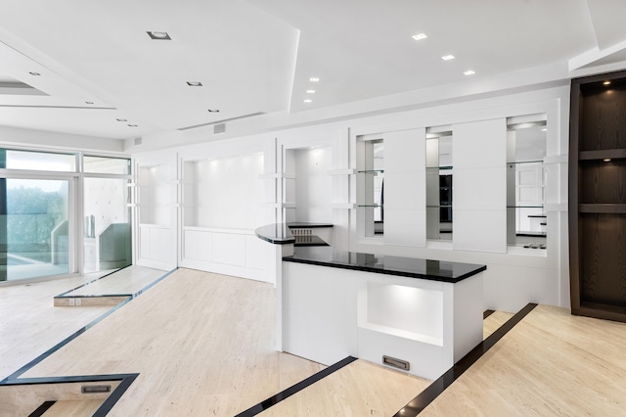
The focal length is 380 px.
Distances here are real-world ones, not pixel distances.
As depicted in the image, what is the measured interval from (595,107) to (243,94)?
402cm

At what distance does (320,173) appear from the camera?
6629 mm

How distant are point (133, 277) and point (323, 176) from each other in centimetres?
451

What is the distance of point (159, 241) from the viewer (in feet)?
28.8

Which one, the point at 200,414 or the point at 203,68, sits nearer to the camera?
the point at 200,414

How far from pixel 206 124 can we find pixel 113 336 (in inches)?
165

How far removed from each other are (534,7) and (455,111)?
1.93m

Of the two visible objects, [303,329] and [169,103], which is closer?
[303,329]

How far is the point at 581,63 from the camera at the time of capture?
3598 mm

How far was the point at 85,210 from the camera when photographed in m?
8.78

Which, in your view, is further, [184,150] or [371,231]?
[184,150]

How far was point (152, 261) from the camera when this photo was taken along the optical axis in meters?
8.91

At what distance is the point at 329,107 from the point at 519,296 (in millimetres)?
3452

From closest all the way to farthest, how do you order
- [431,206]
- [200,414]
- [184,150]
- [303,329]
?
[200,414], [303,329], [431,206], [184,150]

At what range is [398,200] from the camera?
202 inches

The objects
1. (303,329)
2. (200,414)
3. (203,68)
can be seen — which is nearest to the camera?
(200,414)

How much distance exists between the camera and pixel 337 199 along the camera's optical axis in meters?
5.75

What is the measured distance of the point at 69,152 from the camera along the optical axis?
27.8 ft

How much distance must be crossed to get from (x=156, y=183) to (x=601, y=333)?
8.84 m

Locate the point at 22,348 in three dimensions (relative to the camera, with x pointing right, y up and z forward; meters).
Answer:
(-3.25, -1.57, 4.25)

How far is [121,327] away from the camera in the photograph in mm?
4590

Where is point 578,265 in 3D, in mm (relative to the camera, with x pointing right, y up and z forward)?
(2607, -562, 3742)

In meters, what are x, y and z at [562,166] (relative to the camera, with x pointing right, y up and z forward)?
(2.63, 0.44, 4.00)
